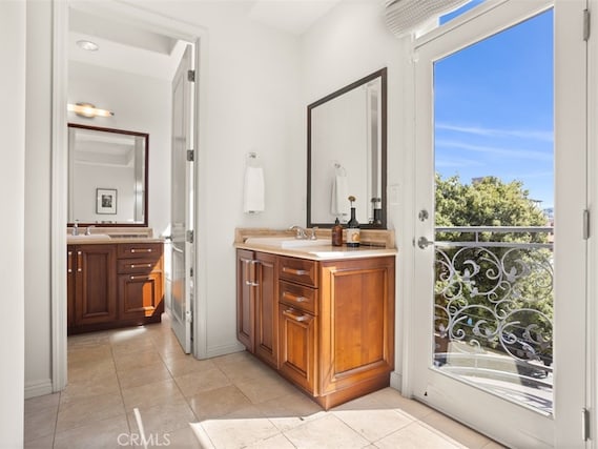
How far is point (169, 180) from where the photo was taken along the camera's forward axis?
4.07m

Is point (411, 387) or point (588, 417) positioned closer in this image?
point (588, 417)

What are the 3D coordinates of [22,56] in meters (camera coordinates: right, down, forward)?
(-1.01, -0.62, 1.30)

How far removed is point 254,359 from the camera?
2576mm

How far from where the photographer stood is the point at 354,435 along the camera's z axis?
64.3 inches

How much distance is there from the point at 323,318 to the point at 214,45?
217 centimetres

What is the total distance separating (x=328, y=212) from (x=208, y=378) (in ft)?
4.65

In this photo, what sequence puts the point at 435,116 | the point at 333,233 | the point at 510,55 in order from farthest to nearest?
the point at 333,233
the point at 435,116
the point at 510,55

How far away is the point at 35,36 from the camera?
2.05 meters

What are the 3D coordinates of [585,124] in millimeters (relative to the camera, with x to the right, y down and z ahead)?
(1086, -378, 1275)

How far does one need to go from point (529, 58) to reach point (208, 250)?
88.3 inches

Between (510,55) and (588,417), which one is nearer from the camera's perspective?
(588,417)

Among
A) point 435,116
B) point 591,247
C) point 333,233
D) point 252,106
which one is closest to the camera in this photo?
point 591,247

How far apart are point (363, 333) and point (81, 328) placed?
2606 millimetres

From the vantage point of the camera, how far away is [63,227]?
7.05ft

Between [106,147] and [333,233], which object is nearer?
[333,233]

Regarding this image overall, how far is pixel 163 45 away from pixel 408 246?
3.13 m

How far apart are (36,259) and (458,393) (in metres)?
2.47

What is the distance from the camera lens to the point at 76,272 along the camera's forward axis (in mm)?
3108

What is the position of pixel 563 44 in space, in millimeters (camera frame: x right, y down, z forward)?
(1051, -713, 1339)

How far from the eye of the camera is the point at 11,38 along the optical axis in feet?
3.66

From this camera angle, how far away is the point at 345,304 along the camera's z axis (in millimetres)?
1877

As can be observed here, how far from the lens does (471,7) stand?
1.75 metres
